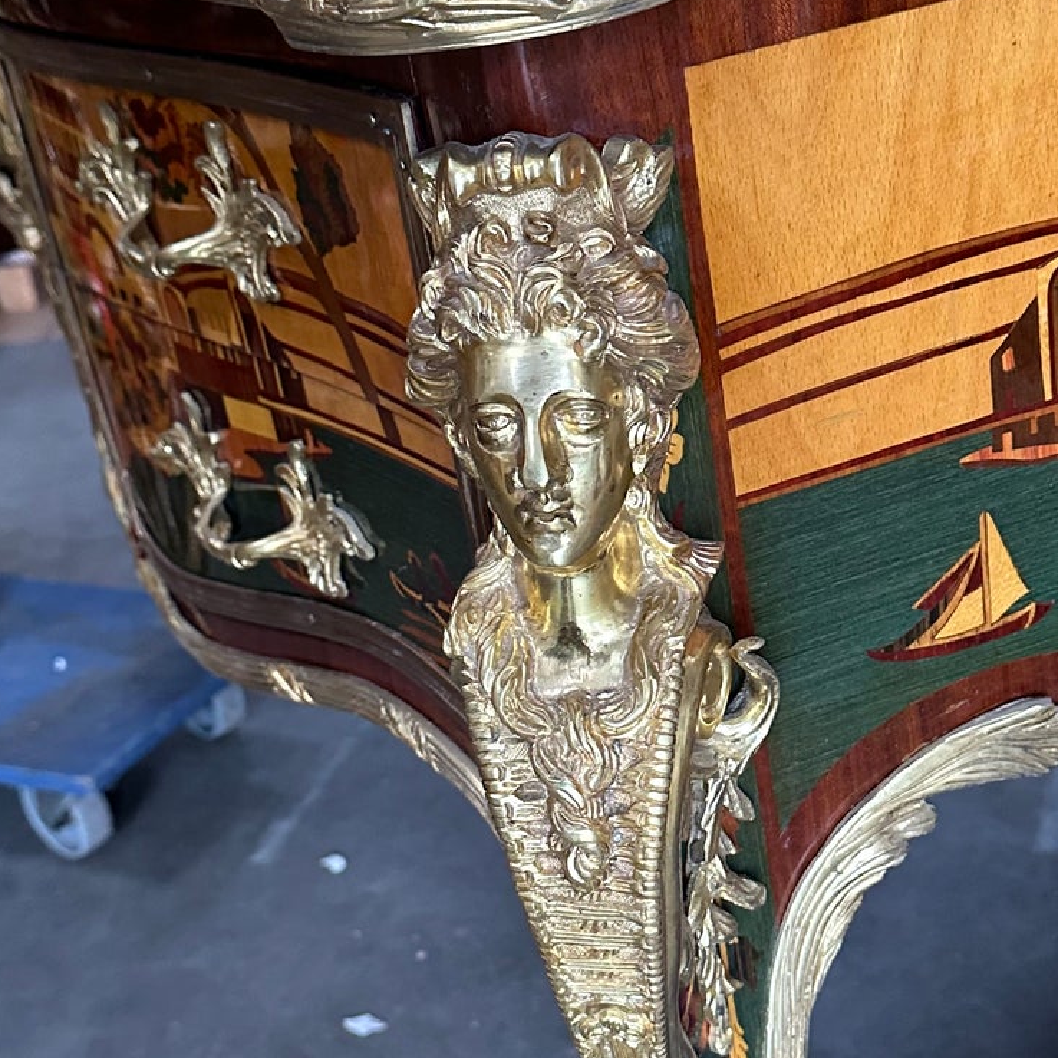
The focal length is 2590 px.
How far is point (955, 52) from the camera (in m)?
0.951
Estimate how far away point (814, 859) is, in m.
1.090
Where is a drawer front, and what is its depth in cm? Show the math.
Pixel: (250, 320)
Endpoints: (124, 55), (434, 653)
Size in the image = sqrt((434 - 124)**2 + (653 - 55)**2) = 674 px
Physical size ~ 31.1 cm
Depth = focal length * physical size / size in the image = 2590 * 31.1 / 674 = 119.5 cm
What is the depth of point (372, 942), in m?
2.201
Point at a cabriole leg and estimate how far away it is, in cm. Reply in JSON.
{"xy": [632, 816], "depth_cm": 98.9}
